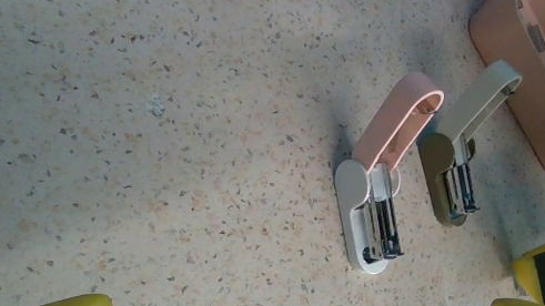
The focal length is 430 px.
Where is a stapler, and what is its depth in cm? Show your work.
Position in the image: (446, 151)
Opposite edges: (435, 214), (485, 68)
Size in the image = √((485 − 435)² + (214 − 68)²) = 154 px
True size ≈ 10.0 cm
Depth = focal length × true size ÷ size in the image = 430 × 10.0 ÷ 154 = 27.9 cm
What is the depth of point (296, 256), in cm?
22.6
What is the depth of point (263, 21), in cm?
23.6
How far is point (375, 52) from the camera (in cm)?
28.4
